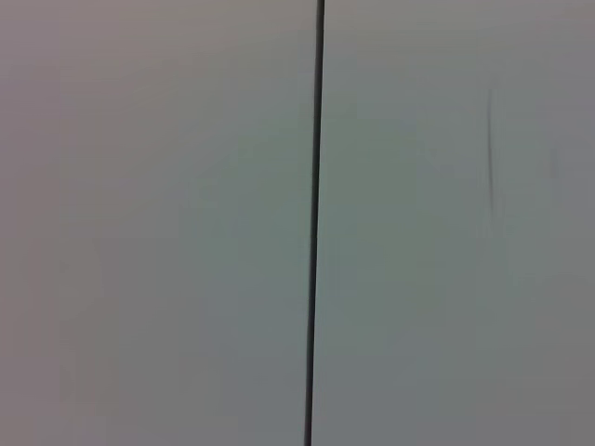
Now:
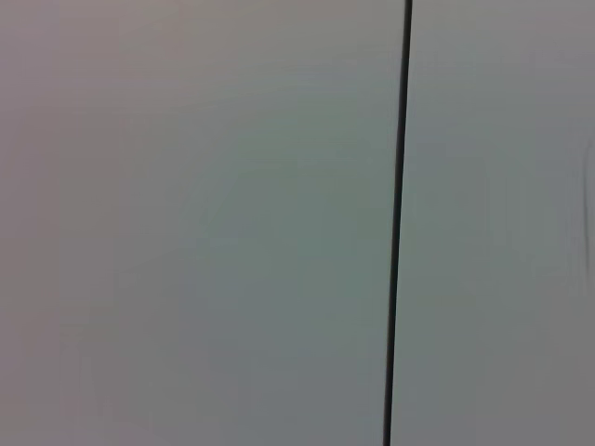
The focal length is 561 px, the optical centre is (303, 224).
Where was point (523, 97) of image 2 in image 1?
[431, 38]
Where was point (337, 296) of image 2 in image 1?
[259, 237]
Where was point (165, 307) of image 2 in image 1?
[90, 254]
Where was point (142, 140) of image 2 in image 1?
[60, 88]
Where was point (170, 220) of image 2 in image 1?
[92, 168]
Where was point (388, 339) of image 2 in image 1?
[308, 276]
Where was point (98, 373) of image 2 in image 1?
[25, 323]
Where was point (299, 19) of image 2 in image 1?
out of view
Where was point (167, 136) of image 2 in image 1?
[85, 82]
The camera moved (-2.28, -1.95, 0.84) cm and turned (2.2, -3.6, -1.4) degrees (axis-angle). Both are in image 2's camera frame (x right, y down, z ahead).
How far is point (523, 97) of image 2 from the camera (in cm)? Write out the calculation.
Same point in image 1: (431, 38)
Lens distortion: small
Corrected for the turn = (431, 38) rotated by (-2.2, 3.6, 1.4) degrees = (471, 62)
Shift in x = 471 − 523 = -52 px
Pixels from centre = 471 − 303 = 168 px
Depth = (focal length × move right − pixels from centre × move ahead) ÷ shift = (561 × (-2.28) − 168 × 0.84) ÷ (-52) = (-1279.08 − 141.12) ÷ (-52) = -1420.2 ÷ (-52) = 27.3 cm
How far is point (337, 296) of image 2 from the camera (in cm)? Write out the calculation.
Same point in image 1: (259, 237)
Lens distortion: small
Corrected for the turn = (259, 237) rotated by (-2.2, 3.6, 1.4) degrees = (294, 258)
Shift in x = 294 − 337 = -43 px
Pixels from centre = 294 − 303 = -9 px
Depth = (focal length × move right − pixels from centre × move ahead) ÷ shift = (561 × (-2.28) − (-9) × 0.84) ÷ (-43) = (-1279.08 − (-7.56)) ÷ (-43) = -1271.52 ÷ (-43) = 29.6 cm
